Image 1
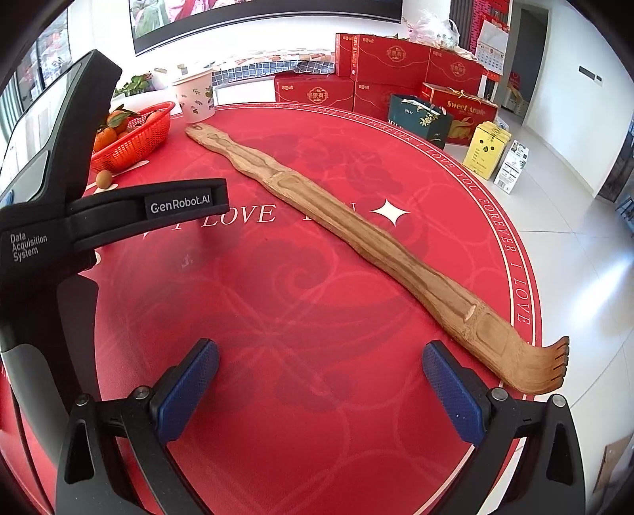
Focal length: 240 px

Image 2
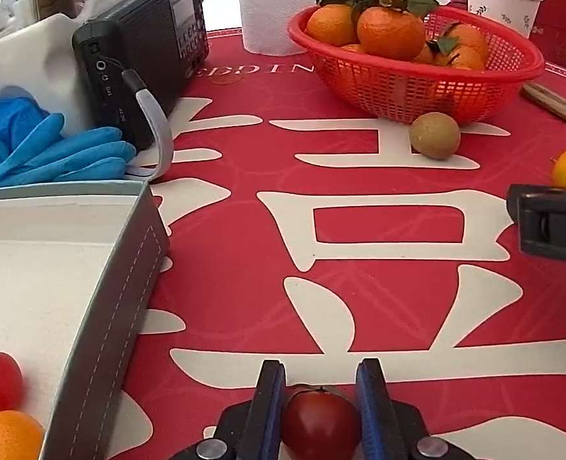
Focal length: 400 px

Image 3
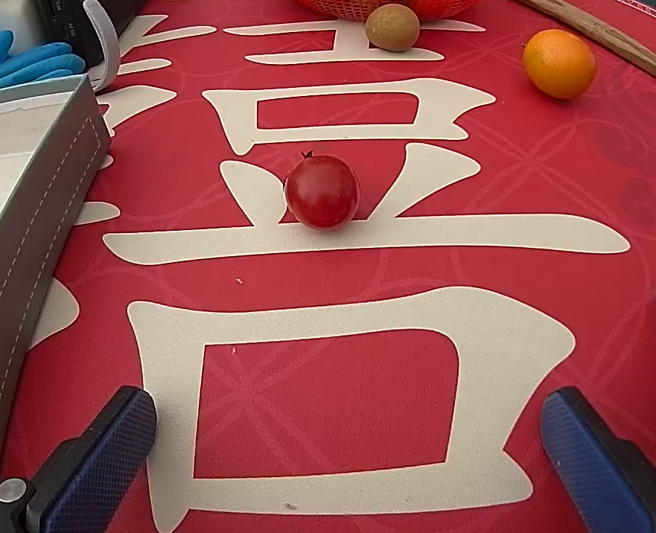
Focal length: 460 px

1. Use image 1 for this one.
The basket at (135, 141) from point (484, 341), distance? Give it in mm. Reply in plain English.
Best guess: 394 millimetres.
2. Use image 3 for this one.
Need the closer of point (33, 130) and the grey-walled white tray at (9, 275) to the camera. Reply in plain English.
Pretty sure it's the grey-walled white tray at (9, 275).
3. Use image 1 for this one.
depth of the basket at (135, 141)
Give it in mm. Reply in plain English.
That's 207 millimetres.
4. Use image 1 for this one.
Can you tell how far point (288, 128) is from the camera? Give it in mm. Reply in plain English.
265 millimetres.
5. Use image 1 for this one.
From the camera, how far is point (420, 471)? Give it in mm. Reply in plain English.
Roughly 82 millimetres.
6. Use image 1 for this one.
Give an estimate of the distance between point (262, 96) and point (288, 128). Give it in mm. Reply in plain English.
Approximately 1308 millimetres.
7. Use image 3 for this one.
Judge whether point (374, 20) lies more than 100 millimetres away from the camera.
yep
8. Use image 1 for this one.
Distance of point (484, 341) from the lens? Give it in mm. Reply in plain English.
Depth: 114 millimetres.
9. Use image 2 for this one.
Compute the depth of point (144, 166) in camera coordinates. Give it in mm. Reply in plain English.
Around 225 millimetres.
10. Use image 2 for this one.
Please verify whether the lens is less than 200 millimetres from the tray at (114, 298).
yep
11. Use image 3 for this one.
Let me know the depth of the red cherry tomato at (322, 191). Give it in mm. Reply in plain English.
Depth: 135 millimetres.
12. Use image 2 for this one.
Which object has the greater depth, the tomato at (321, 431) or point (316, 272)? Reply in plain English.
Point (316, 272).
